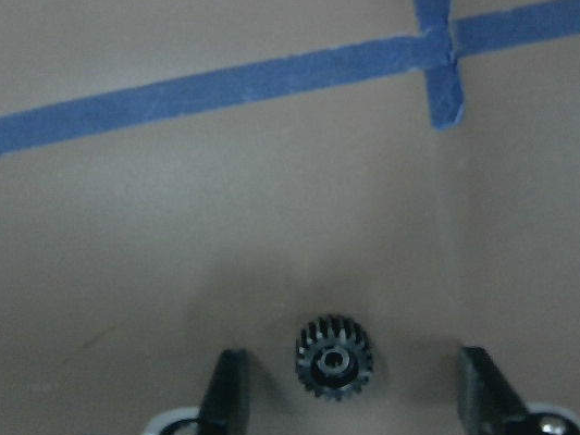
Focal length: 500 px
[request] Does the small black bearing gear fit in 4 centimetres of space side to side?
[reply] yes
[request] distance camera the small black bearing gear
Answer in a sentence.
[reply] It's roughly 14.6 centimetres from the lens.
